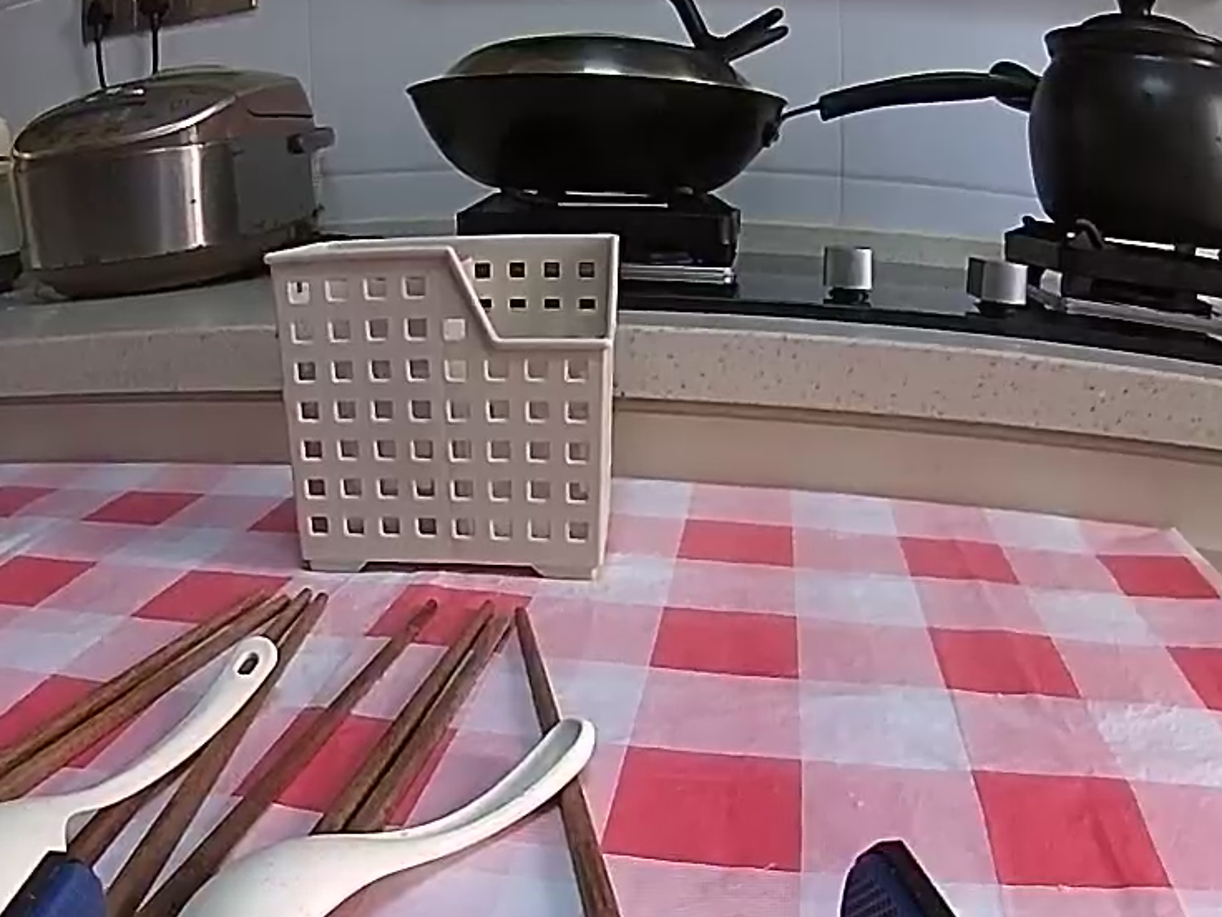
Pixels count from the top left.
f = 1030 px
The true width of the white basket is 5.6 inches.
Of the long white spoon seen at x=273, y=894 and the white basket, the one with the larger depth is the white basket.
